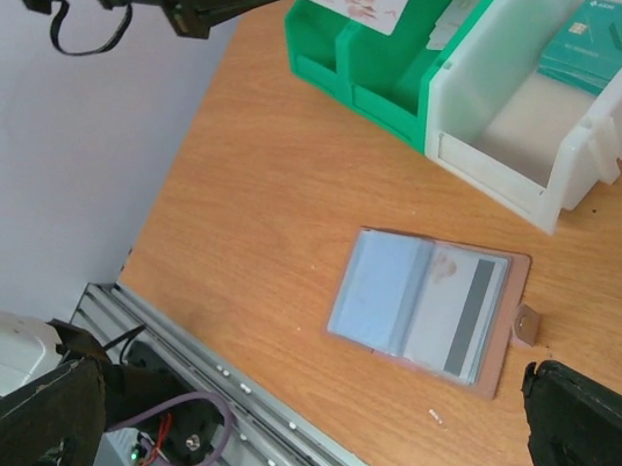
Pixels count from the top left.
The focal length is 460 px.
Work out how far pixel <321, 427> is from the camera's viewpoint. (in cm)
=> around 38.5 centimeters
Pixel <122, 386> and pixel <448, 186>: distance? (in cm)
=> around 36.2 centimeters
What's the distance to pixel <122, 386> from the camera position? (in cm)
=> around 45.0 centimeters
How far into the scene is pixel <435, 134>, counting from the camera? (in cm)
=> around 34.9 centimeters
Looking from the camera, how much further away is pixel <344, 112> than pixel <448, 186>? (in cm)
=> around 11.4 centimeters
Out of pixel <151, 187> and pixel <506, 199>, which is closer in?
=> pixel <506, 199>
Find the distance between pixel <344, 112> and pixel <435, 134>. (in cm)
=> around 17.1 centimeters
